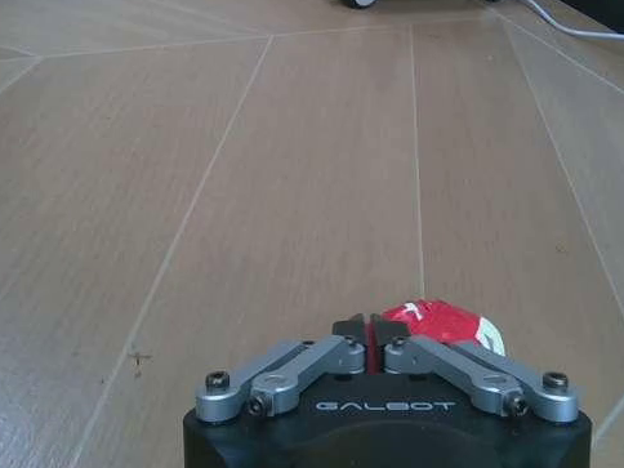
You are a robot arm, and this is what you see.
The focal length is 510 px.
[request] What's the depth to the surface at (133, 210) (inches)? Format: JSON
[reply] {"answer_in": 11.3}
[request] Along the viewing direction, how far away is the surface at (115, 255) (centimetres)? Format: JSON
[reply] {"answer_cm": 26.3}
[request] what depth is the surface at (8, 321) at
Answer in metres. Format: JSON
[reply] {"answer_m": 0.227}
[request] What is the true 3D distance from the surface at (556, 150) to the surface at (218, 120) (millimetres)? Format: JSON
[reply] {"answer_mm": 306}
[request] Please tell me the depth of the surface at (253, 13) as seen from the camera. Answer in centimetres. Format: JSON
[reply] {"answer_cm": 50.2}
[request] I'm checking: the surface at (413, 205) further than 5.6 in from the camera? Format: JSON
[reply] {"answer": true}
